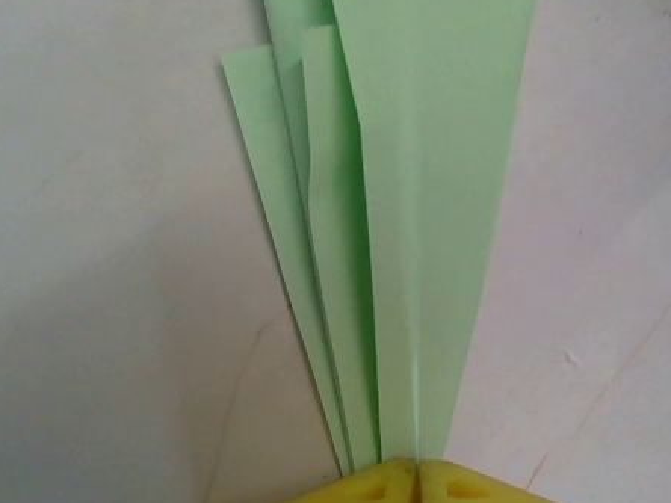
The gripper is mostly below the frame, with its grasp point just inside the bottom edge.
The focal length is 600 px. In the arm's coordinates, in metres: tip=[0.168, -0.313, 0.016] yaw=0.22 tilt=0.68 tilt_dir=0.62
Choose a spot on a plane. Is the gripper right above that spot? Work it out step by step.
Plane: at (420, 180)
Where the gripper would land: (408, 485)
Offset right in the image ~ 0.002 m
Offset up in the image ~ 0.048 m
Image right, in the arm's axes = (cos(yaw), sin(yaw)) = (cos(0.22), sin(0.22)) = (0.976, 0.218)
Image up, in the arm's axes = (-sin(yaw), cos(yaw)) = (-0.218, 0.976)
Move = offset right * image right + offset up * image up = 0.002 * (0.976, 0.218) + 0.048 * (-0.218, 0.976) = (-0.009, 0.047) m
New position = tip + move = (0.168, -0.313) + (-0.009, 0.047) = (0.159, -0.266) m
Distance to move = sqrt((-0.009)**2 + 0.047**2) = 0.048 m
Lined up (within 0.02 m)? 0.048 >= 0.02, so no
